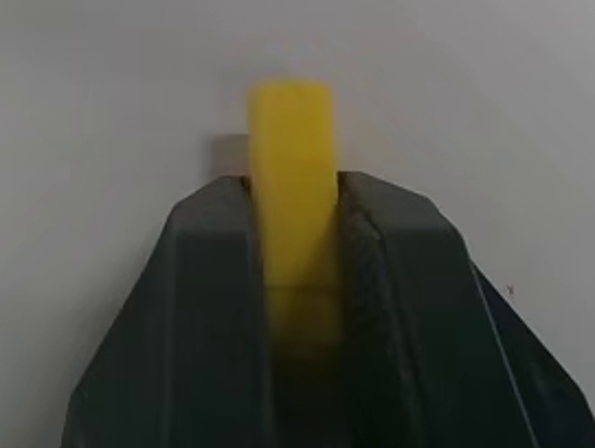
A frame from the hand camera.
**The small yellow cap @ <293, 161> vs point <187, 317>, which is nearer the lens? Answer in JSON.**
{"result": "point <187, 317>"}

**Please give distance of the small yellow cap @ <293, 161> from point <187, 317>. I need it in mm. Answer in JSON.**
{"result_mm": 29}

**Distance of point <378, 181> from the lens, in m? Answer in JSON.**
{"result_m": 0.093}

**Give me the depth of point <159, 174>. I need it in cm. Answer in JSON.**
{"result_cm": 10.1}

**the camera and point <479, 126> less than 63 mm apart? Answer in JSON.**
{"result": false}

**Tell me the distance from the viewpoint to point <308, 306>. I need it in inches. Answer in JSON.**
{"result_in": 3.4}

